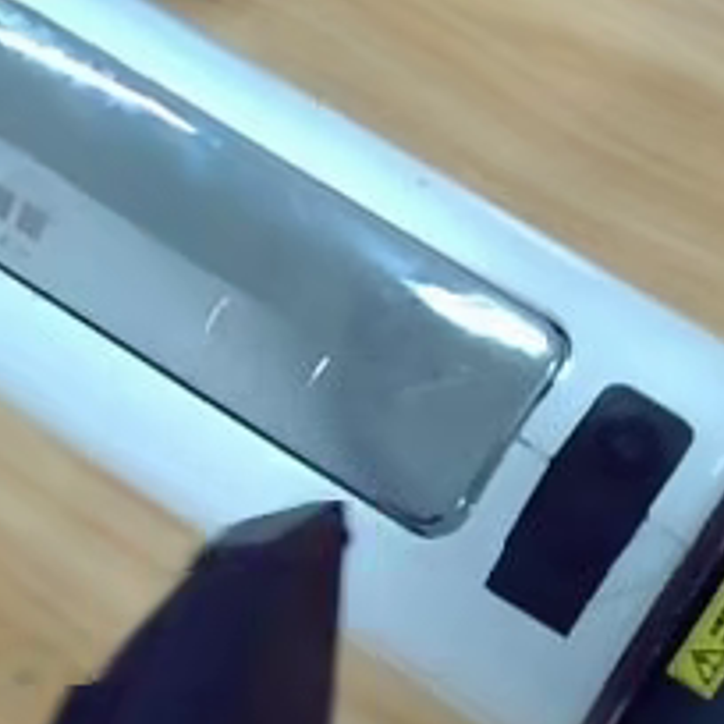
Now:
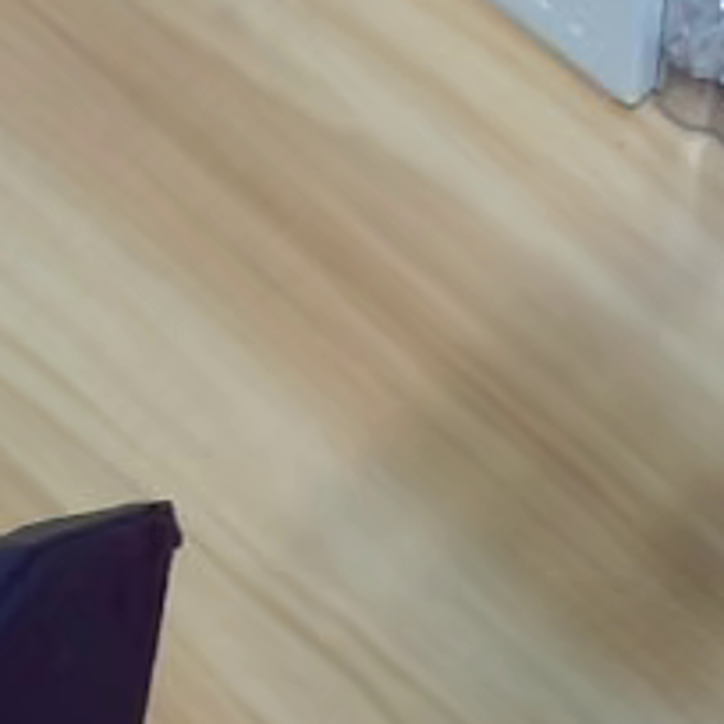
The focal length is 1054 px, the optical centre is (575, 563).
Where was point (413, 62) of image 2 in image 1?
out of view
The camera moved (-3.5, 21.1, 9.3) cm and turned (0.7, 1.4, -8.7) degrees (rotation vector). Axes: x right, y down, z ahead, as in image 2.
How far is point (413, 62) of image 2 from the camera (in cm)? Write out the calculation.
In image 1: out of view, so can't triangulate
Estimated depth ≈ 32.1 cm
